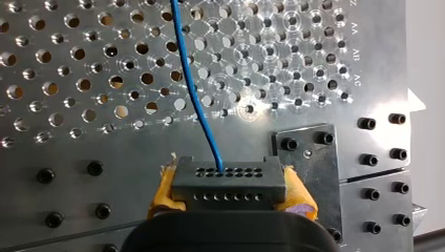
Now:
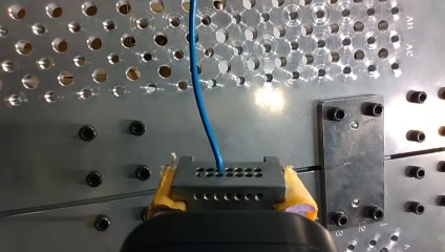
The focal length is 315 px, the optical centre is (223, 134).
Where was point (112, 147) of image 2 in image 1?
[71, 188]
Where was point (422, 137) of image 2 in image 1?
[374, 160]
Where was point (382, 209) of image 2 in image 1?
[340, 231]
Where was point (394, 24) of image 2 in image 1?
[341, 57]
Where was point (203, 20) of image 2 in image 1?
[156, 62]
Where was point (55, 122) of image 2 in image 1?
[12, 166]
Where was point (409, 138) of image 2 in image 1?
[362, 162]
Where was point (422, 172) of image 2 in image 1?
[376, 194]
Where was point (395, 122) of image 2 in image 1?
[347, 148]
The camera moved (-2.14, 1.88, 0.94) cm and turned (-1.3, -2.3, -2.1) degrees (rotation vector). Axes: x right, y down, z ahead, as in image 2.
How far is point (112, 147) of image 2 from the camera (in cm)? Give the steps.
In image 1: (71, 188)
Lens distortion: small
With the camera's turn undone = (71, 188) rotated by (1.3, 2.3, 2.1) degrees = (85, 175)
Disparity in y = 175 - 147 = 28 px
Pixels from centre = 175 - 134 = 41 px
Depth = (focal length * move down - pixels from centre * move ahead) / disparity = (315 * 1.88 - 41 * 0.94) / 28 = (592.2 - 38.54) / 28 = 553.66 / 28 = 19.8 cm
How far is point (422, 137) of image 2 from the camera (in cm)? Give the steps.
In image 1: (374, 160)
Lens distortion: small
With the camera's turn undone = (374, 160) rotated by (1.3, 2.3, 2.1) degrees = (389, 159)
Disparity in x = 389 - 422 = -33 px
Pixels from centre = 389 - 223 = 166 px
Depth = (focal length * move right - pixels from centre * move ahead) / disparity = (315 * (-2.14) - 166 * 0.94) / (-33) = (-674.1 - 156.04) / (-33) = -830.14 / (-33) = 25.2 cm
